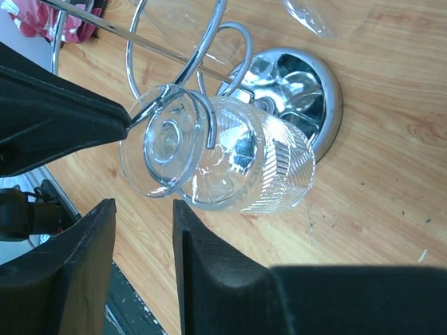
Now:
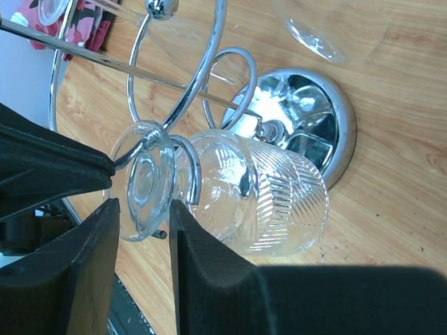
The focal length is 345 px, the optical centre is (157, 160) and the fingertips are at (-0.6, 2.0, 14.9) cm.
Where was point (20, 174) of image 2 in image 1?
[39, 124]
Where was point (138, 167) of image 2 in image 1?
[155, 126]
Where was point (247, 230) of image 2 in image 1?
[249, 190]
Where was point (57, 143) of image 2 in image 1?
[77, 93]
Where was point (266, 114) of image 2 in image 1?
[257, 92]
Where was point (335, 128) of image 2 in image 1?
[323, 105]
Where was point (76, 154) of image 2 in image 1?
[95, 104]
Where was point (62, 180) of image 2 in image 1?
[79, 131]
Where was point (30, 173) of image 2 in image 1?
[49, 124]
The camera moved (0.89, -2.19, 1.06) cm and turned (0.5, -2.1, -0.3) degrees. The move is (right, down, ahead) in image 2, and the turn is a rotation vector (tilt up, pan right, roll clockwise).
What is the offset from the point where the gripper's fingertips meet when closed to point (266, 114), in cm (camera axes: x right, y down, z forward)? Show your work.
Match in image 1: (257, 92)
Lens distortion: small
Without the rotation = (257, 92) rotated by (-0.5, 2.1, 0.3) degrees = (271, 95)
Disparity in y = 95 - 114 = -19 px
Pixels from centre = 95 - 160 = -65 px
Depth = (focal length * move down - pixels from centre * move ahead) / disparity = (345 * (-2.19) - (-65) * 1.06) / (-19) = (-755.55 - (-68.9)) / (-19) = -686.65 / (-19) = 36.1 cm
Right of the camera = (x - centre x) * depth / focal length = (266 - 157) * 36.1 / 345 = 11.4 cm
Down from the camera = (y - centre y) * depth / focal length = (114 - 160) * 36.1 / 345 = -4.8 cm
From the fingertips = (right, down, depth) - fingertips = (11.4, -4.8, 36.1) - (-0.6, 2.0, 14.9) = (12.0, -6.8, 21.2) cm
Would the fingertips close on that exact spot? no
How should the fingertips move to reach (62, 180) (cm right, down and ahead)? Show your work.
Match in image 1: (79, 131)
Lens distortion: small
Without the rotation = (79, 131) rotated by (-0.5, 2.1, 0.3) degrees = (92, 134)
Disparity in y = 134 - 180 = -46 px
Pixels from centre = 134 - 160 = -26 px
Depth = (focal length * move down - pixels from centre * move ahead) / disparity = (345 * (-2.19) - (-26) * 1.06) / (-46) = (-755.55 - (-27.56)) / (-46) = -727.99 / (-46) = 15.8 cm
Right of the camera = (x - centre x) * depth / focal length = (62 - 157) * 15.8 / 345 = -4.4 cm
Down from the camera = (y - centre y) * depth / focal length = (180 - 160) * 15.8 / 345 = 0.9 cm
From the fingertips = (right, down, depth) - fingertips = (-4.4, 0.9, 15.8) - (-0.6, 2.0, 14.9) = (-3.8, -1.1, 0.9) cm
Would the fingertips close on that exact spot? maybe
